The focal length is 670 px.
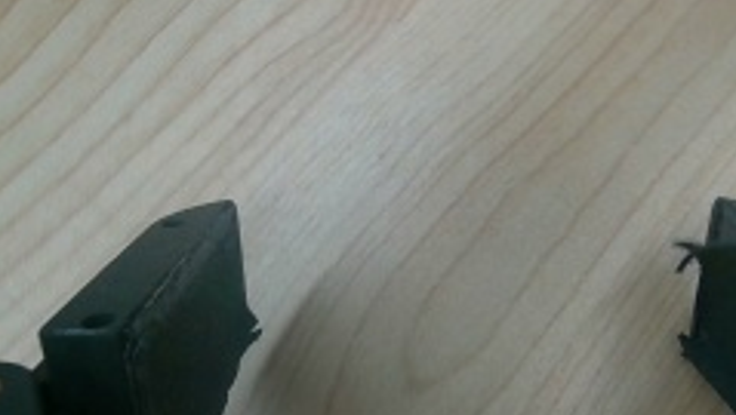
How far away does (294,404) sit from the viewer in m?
0.106

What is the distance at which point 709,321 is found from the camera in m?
0.088

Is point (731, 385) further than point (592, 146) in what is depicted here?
No

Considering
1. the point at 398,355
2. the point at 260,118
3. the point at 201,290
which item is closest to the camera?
the point at 201,290

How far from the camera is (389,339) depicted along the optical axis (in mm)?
107

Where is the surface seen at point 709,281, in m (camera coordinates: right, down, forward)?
(0.046, 0.010, 0.085)

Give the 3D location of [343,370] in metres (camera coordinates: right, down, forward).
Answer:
(-0.004, 0.026, 0.107)

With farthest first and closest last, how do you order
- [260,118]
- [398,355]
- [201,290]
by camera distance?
[260,118] > [398,355] > [201,290]

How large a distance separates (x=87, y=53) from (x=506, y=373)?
0.101m

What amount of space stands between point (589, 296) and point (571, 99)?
3.6 cm

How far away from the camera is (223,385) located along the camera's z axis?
0.289 ft

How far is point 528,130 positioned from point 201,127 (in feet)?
0.195

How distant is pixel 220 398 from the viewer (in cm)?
8.7

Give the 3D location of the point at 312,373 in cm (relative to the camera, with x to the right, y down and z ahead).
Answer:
(-0.9, 2.7, 10.7)

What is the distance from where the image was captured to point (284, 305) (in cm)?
11.2

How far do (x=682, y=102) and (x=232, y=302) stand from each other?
82mm

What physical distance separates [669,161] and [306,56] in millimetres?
68

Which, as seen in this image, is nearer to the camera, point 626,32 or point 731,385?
point 731,385

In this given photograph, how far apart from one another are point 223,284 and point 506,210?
4.9 centimetres

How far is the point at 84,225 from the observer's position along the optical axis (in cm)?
12.4

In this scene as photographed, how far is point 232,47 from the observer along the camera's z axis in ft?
0.436

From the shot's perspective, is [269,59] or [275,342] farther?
[269,59]

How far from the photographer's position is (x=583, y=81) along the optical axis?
118mm
